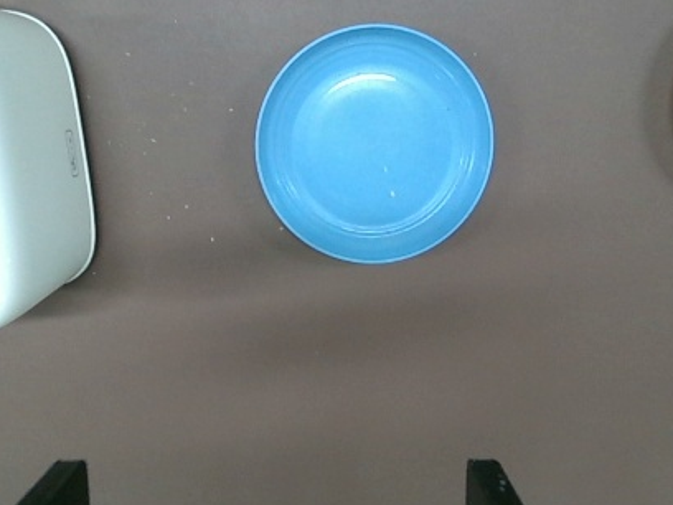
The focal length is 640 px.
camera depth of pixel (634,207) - 58 centimetres
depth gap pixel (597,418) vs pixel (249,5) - 11 centimetres
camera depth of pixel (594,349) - 61 centimetres
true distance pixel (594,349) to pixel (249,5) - 44 centimetres
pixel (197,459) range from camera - 62 centimetres
